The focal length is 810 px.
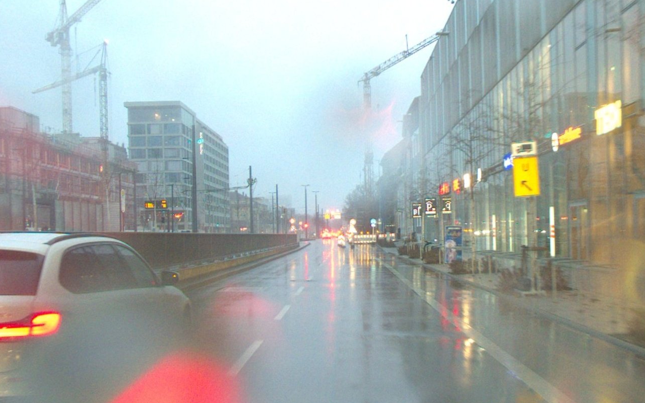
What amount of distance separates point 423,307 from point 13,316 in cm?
1554

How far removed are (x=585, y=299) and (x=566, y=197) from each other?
2348 millimetres

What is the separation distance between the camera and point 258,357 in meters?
9.92

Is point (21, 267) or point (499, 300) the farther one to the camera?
point (499, 300)

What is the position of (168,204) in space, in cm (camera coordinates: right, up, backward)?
(-1143, -25, -6097)

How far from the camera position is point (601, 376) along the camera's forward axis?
18559 millimetres

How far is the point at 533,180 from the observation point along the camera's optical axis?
63.6 feet

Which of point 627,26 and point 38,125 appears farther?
point 38,125

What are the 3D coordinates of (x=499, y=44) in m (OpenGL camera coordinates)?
(4.24, 3.58, -19.44)

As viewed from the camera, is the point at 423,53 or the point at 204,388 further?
the point at 423,53

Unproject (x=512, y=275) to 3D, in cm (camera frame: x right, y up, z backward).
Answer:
(506, -188, -2147)

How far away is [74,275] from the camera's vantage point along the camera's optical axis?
5651 mm

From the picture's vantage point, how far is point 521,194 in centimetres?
1940

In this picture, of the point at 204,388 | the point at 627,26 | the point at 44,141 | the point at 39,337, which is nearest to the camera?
the point at 39,337

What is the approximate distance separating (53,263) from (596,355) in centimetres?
1606

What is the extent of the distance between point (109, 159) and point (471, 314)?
88.3ft

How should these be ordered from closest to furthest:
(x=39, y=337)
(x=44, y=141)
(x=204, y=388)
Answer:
(x=39, y=337), (x=204, y=388), (x=44, y=141)

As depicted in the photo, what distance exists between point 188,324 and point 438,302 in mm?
11506

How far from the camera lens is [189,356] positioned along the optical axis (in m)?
8.57

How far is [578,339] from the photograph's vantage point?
18801 mm

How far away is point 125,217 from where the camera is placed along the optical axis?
49.6 m

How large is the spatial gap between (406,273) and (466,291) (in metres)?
1.49

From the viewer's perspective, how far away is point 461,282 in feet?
64.2
